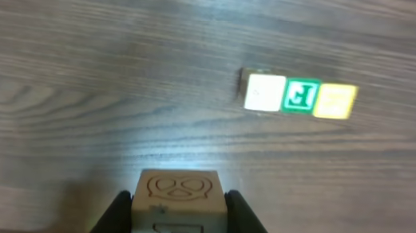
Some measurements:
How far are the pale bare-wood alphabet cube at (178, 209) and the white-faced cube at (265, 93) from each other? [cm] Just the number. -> 16.1
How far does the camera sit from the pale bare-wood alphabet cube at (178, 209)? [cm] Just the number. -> 8.0
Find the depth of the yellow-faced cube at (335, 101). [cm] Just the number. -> 21.8
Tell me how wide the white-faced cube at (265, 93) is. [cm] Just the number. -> 3.1
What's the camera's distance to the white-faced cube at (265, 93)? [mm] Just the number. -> 215
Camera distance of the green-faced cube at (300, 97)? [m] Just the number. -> 0.216
